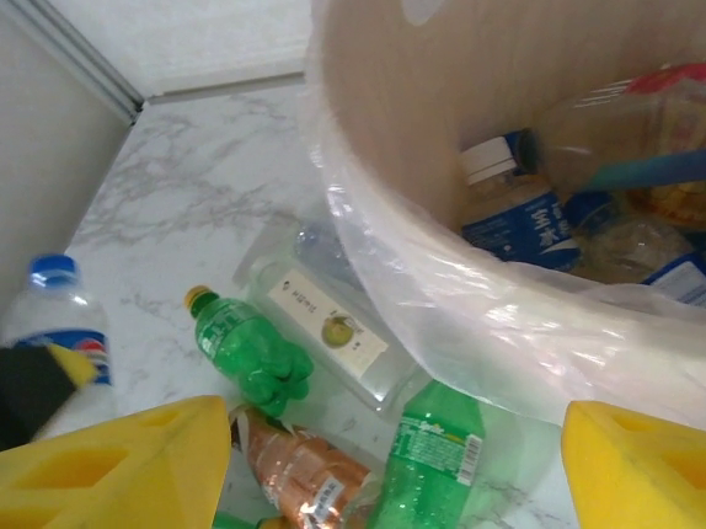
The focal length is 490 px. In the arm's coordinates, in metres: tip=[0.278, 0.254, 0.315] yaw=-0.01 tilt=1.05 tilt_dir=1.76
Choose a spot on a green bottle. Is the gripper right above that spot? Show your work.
Green bottle: at (431, 457)
Going straight down, the gripper lands at: (540, 522)
Offset right in the picture ≈ -0.059 m
Offset up in the picture ≈ 0.034 m
Picture right, in the arm's axes = (cos(yaw), sin(yaw)) = (cos(-0.01), sin(-0.01)) = (1.000, -0.010)
Picture up, in the arm's axes = (-sin(yaw), cos(yaw)) = (0.010, 1.000)
Move = offset right · picture right + offset up · picture up = -0.059 · (1.000, -0.010) + 0.034 · (0.010, 1.000) = (-0.059, 0.035) m
New position = tip + move = (0.278, 0.254) + (-0.059, 0.035) = (0.219, 0.289) m
Length of the move = √((-0.059)² + 0.035²) = 0.069 m
Lined up (within 0.02 m)? 0.069 ≥ 0.02, so no
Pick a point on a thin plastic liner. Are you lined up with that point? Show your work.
Thin plastic liner: at (529, 321)
Going straight down, the gripper lands at: (540, 522)
Offset right in the picture ≈ 0.027 m, ignoring height (the point only appears left of the landing spot because of the viewpoint)
Offset up in the picture ≈ 0.021 m
Picture right, in the arm's axes = (cos(yaw), sin(yaw)) = (cos(-0.01), sin(-0.01)) = (1.000, -0.010)
Picture up, in the arm's axes = (-sin(yaw), cos(yaw)) = (0.010, 1.000)
Move = offset right · picture right + offset up · picture up = 0.027 · (1.000, -0.010) + 0.021 · (0.010, 1.000) = (0.027, 0.021) m
New position = tip + move = (0.278, 0.254) + (0.027, 0.021) = (0.305, 0.275) m
Length of the move = √(0.027² + 0.021²) = 0.034 m
Lined up (within 0.02 m)? 0.034 ≥ 0.02, so no
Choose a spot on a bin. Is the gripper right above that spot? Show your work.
Bin: at (492, 62)
Going straight down, the gripper lands at: (540, 522)
Offset right in the picture ≈ 0.026 m, ignoring height (the point only appears left of the landing spot because of the viewpoint)
Offset up in the picture ≈ 0.225 m
Picture right, in the arm's axes = (cos(yaw), sin(yaw)) = (cos(-0.01), sin(-0.01)) = (1.000, -0.010)
Picture up, in the arm's axes = (-sin(yaw), cos(yaw)) = (0.010, 1.000)
Move = offset right · picture right + offset up · picture up = 0.026 · (1.000, -0.010) + 0.225 · (0.010, 1.000) = (0.028, 0.225) m
New position = tip + move = (0.278, 0.254) + (0.028, 0.225) = (0.306, 0.479) m
Length of the move = √(0.028² + 0.225²) = 0.227 m
Lined up (within 0.02 m)? 0.227 ≥ 0.02, so no
